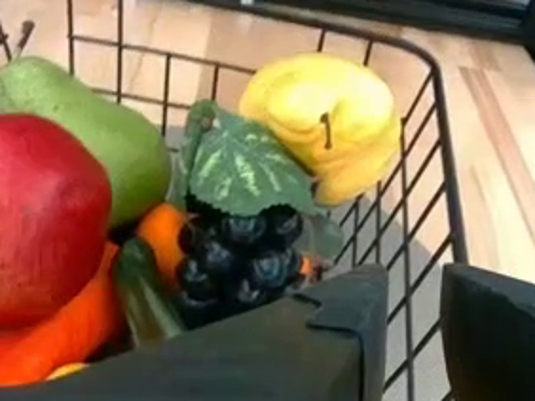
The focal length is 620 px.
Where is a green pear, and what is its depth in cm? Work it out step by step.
Position in the image: (36, 88)
Opposite edges: (18, 60), (160, 202)
Apparent span = sqrt((160 - 18)^2 + (202 - 60)^2) = 201 px
Real span: about 8.9 cm
Depth = focal length * real span / apparent span = 620 * 8.9 / 201 = 27.5 cm
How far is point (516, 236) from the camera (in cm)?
42.5
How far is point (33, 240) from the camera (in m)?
0.191
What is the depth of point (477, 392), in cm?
8.4
